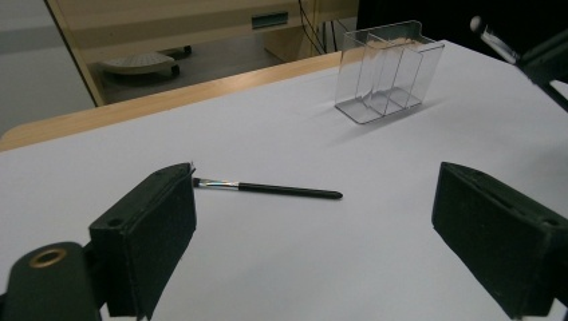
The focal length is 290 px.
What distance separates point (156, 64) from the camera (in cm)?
173.1

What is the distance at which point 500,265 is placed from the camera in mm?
69

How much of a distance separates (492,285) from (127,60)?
2.04 meters

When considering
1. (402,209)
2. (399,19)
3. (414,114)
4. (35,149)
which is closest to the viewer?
(402,209)

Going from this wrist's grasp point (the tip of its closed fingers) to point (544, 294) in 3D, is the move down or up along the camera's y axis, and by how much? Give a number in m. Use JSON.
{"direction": "down", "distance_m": 0.021}

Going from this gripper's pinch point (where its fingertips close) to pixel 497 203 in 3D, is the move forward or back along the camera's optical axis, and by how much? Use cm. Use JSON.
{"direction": "back", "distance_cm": 4.5}

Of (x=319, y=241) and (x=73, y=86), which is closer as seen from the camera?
(x=319, y=241)

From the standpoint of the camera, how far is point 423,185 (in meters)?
0.30

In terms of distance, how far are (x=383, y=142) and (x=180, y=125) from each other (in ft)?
0.85

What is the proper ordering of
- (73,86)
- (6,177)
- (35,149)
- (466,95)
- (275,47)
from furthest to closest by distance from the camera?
(275,47) > (73,86) > (466,95) > (35,149) > (6,177)

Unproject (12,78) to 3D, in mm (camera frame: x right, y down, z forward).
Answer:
(-1020, -310, 1085)

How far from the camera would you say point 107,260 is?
60 millimetres

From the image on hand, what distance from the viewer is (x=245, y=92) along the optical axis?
44.5 centimetres

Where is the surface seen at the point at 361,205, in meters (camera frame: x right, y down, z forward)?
(0.074, 0.043, 0.281)

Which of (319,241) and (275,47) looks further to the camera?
(275,47)

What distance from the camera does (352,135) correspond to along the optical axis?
1.202 ft

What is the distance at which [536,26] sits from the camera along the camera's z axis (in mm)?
864

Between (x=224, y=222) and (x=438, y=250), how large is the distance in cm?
18.6

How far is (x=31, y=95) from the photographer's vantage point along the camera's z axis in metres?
1.15

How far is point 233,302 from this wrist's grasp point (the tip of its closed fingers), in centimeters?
14.3

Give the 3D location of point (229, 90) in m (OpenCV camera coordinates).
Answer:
(-0.091, -0.117, 0.485)

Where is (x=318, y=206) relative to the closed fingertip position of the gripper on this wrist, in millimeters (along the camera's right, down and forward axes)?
(23, 37, 165)

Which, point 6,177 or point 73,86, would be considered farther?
point 73,86

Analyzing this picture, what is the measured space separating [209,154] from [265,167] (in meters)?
0.07

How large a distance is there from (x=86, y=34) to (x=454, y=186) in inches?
57.37

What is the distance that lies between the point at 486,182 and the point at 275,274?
18.2cm

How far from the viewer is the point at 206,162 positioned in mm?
324
